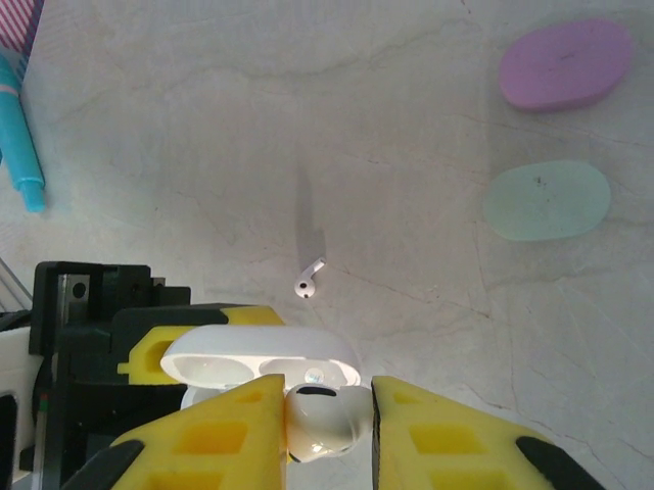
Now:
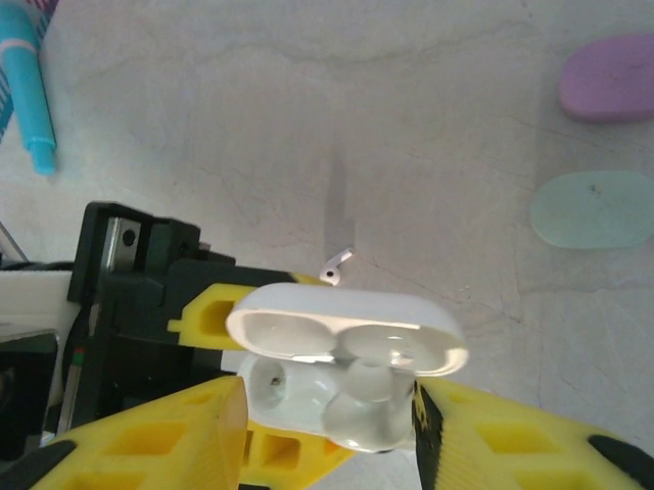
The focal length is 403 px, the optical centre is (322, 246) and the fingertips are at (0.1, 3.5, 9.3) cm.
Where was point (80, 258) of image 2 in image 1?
[34, 315]
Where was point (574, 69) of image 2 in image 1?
[512, 63]
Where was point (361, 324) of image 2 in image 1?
[269, 359]
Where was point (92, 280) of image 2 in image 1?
[49, 332]
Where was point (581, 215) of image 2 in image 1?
[531, 208]
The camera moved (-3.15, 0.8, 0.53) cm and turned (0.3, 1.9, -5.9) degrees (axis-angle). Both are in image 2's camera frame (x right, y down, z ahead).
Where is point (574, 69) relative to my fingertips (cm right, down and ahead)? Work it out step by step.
Match in image 1: (512, 63)
Lens distortion: small
Corrected for the turn = (512, 63) rotated by (-0.3, -1.9, 5.9) degrees = (513, 88)
Disparity in x = 513 - 574 = -61 px
Pixels from centre = 513 - 322 = 191 px
Depth = (focal length · move right - pixels from centre · move ahead) / disparity = (403 · (-3.15) - 191 · 0.53) / (-61) = (-1269.45 - 101.23) / (-61) = -1370.68 / (-61) = 22.5 cm
Right of the camera ≈ 14.3 cm
Down from the camera ≈ -10.0 cm
From the fingertips = (right, down, depth) - fingertips = (14.3, -10.0, 22.5) - (0.1, 3.5, 9.3) = (14.2, -13.5, 13.2) cm
Between the fingers? no
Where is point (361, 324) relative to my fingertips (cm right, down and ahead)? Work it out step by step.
Match in image 1: (269, 359)
Lens distortion: small
Corrected for the turn = (269, 359) rotated by (-0.3, -1.9, 5.9) degrees = (244, 355)
Disparity in x = 244 - 361 = -117 px
Pixels from centre = 244 - 322 = -78 px
Depth = (focal length · move right - pixels from centre · move ahead) / disparity = (403 · (-3.15) - (-78) · 0.53) / (-117) = (-1269.45 - (-41.34)) / (-117) = -1228.11 / (-117) = 10.5 cm
Right of the camera = (x - centre x) · depth / focal length = (361 - 322) · 10.5 / 403 = 1.0 cm
Down from the camera = (y - centre y) · depth / focal length = (324 - 246) · 10.5 / 403 = 2.0 cm
From the fingertips = (right, down, depth) - fingertips = (1.0, 2.0, 10.5) - (0.1, 3.5, 9.3) = (0.9, -1.5, 1.2) cm
Between the fingers? no
